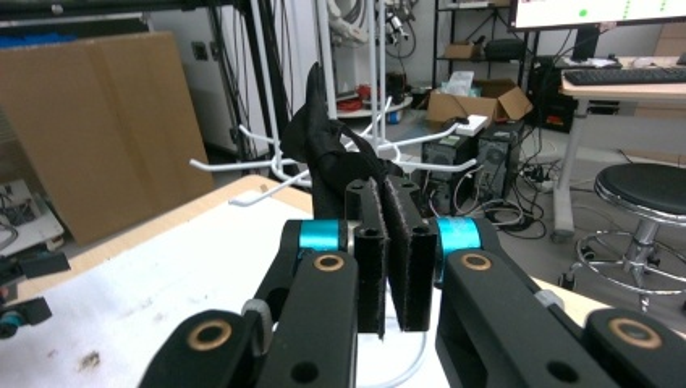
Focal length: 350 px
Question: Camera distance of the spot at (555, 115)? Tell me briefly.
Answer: 2.54 m.

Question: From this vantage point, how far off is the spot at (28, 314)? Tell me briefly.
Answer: It's roughly 0.31 m from the lens.

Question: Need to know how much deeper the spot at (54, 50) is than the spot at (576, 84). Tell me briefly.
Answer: Depth difference is 0.36 m.

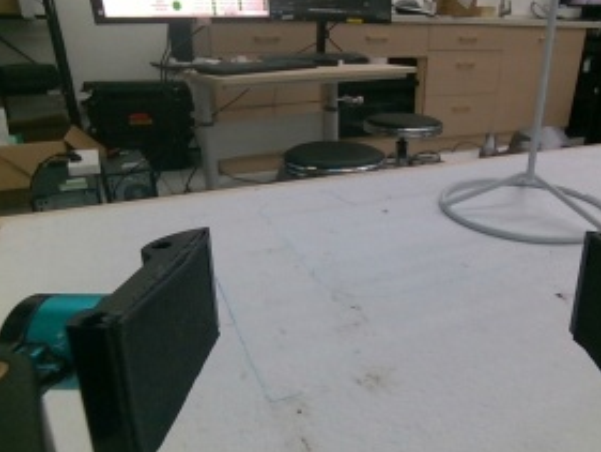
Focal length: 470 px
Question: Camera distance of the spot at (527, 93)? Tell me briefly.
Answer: 2.71 m.

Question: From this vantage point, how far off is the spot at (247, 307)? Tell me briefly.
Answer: It's roughly 0.26 m from the lens.

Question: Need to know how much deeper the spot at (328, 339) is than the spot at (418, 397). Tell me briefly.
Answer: Depth difference is 0.04 m.

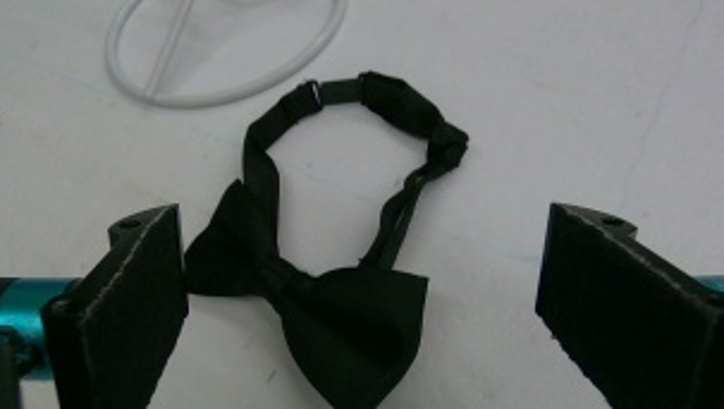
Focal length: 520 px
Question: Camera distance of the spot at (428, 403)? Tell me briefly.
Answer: 0.16 m.

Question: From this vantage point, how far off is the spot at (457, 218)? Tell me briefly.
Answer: It's roughly 0.19 m from the lens.

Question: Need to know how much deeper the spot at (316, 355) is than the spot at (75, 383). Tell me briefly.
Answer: Depth difference is 0.09 m.

